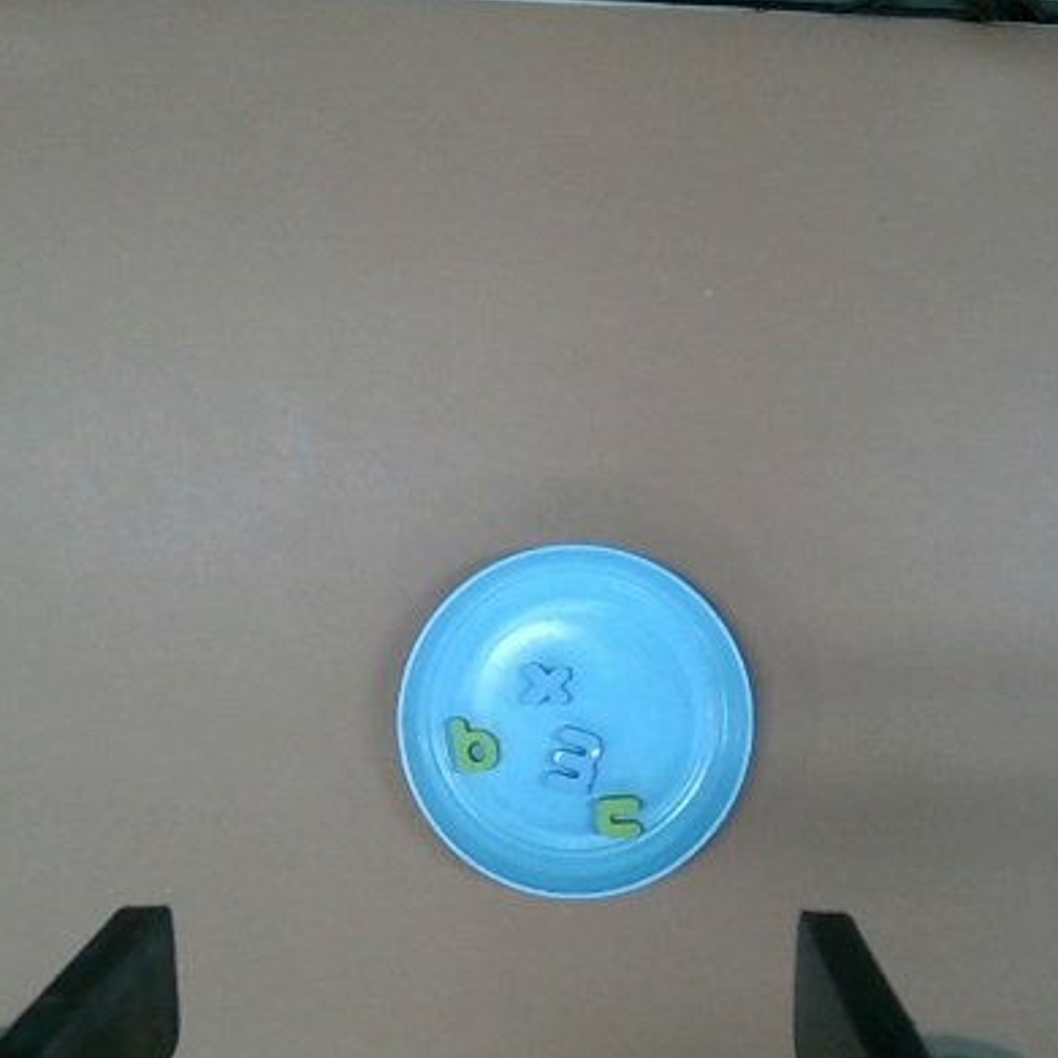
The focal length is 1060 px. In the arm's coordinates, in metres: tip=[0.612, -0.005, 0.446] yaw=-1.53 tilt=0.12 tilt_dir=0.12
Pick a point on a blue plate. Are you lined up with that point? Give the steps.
Blue plate: pixel (576, 698)
Spot straight below the gripper: (543, 702)
Offset right in the picture ≈ 0.019 m
Offset up in the picture ≈ 0.001 m
Picture right, in the arm's axes = (cos(yaw), sin(yaw)) = (cos(-1.53), sin(-1.53)) = (0.041, -0.999)
Picture up, in the arm's axes = (-sin(yaw), cos(yaw)) = (0.999, 0.041)
Move = offset right × picture right + offset up × picture up = 0.019 × (0.041, -0.999) + 0.001 × (0.999, 0.041) = (0.002, -0.019) m
Goal = tip + move = (0.612, -0.005) + (0.002, -0.019) = (0.614, -0.024) m
Distance to move = √(0.002² + (-0.019)²) = 0.019 m
Lined up (within 0.02 m)? 0.019 < 0.02, so yes
